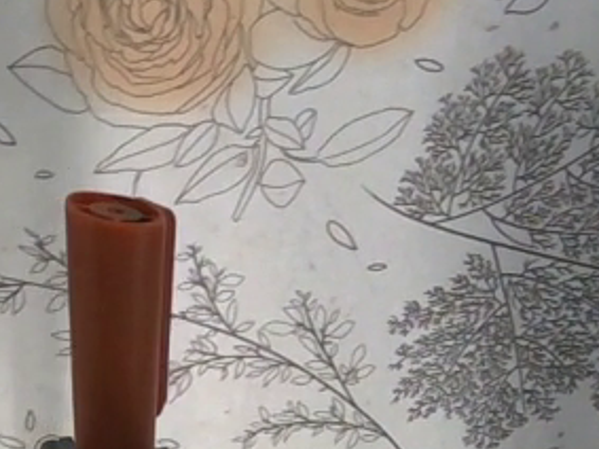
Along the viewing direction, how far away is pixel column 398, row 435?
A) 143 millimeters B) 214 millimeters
B) 214 millimeters
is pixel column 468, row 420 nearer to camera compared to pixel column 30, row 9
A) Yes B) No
B) No
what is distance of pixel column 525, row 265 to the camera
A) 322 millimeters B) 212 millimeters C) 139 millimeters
B) 212 millimeters
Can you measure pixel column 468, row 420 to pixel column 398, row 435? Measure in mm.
17 millimeters
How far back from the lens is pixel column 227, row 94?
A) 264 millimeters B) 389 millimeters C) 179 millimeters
C) 179 millimeters
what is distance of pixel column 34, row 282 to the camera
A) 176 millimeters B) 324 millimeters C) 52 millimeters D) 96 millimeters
A) 176 millimeters
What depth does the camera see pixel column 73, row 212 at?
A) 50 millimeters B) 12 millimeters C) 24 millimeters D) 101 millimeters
D) 101 millimeters
